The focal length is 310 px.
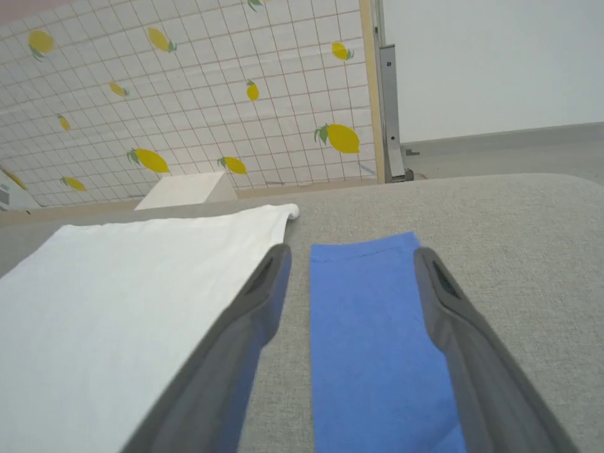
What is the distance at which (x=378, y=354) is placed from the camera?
0.689ft

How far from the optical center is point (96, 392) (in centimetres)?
24.5

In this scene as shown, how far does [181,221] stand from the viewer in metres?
0.402

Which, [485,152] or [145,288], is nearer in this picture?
[145,288]

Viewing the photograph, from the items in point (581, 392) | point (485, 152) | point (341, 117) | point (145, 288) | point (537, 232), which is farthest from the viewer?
point (485, 152)

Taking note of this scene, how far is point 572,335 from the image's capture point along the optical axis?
0.610 feet

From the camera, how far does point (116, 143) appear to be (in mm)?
1000

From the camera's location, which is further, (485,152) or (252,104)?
(485,152)

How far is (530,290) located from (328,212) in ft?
0.687

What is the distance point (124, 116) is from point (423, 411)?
3.382 feet

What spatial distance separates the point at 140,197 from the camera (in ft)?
3.742

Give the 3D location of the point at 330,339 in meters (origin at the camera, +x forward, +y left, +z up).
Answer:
(0.228, -0.021, -0.083)

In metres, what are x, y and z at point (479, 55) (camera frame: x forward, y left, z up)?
(0.786, -0.483, 0.471)

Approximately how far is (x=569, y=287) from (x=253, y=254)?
0.895 ft

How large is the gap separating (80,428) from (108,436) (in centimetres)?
2.6

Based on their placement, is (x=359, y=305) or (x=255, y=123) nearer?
(x=359, y=305)

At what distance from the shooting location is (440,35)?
777 millimetres

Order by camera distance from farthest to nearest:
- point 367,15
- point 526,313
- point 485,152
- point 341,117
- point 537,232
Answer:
point 485,152
point 341,117
point 367,15
point 537,232
point 526,313

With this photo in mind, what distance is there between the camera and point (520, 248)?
0.251 metres

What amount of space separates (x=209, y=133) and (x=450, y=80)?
27.82 inches

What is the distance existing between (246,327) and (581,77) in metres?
1.138

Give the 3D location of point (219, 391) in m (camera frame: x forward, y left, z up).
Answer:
(0.064, 0.016, -0.033)

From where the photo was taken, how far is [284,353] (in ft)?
0.757
